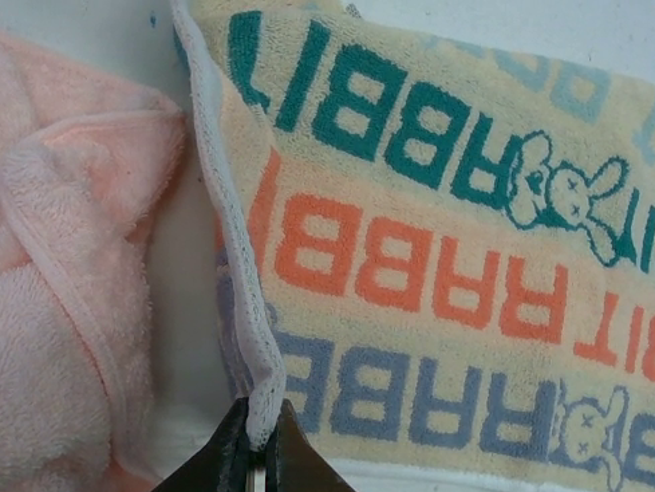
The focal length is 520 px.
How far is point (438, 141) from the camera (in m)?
0.245
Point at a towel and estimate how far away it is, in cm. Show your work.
Location: (466, 239)
Endpoints: (409, 465), (480, 47)
Span in the image = √((480 - 409)² + (465 - 47)²) = 424 px
Actual span ≈ 20.6 cm
Distance = focal length × actual span / span in the image = 520 × 20.6 / 424 = 25.3 cm
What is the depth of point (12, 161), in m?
0.143
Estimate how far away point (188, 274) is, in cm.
20.2
